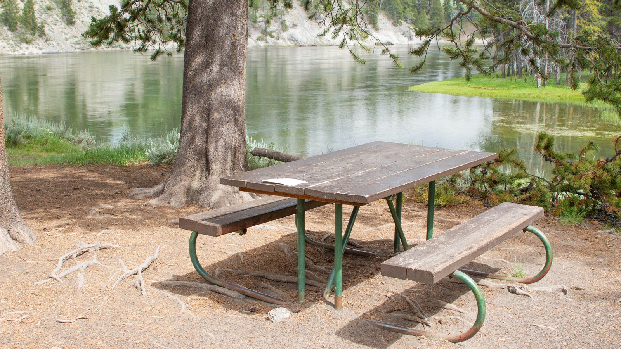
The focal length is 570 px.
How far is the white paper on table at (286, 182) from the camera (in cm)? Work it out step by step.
Edge pixels: (261, 180), (306, 182)
Physical size ≈ 24.9 cm
Size in pixels = √((306 − 261)² + (182 − 180)²) = 45 px
Depth = focal length × physical size / size in pixels = 570 × 24.9 / 45 = 315.4 cm
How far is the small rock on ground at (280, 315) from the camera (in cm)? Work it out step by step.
Edge pixels: (268, 318), (289, 310)
Physical size ≈ 12.9 cm
Size in pixels = √((289 − 268)² + (318 − 310)²) = 22 px
Depth = focal length × physical size / size in pixels = 570 × 12.9 / 22 = 334.2 cm
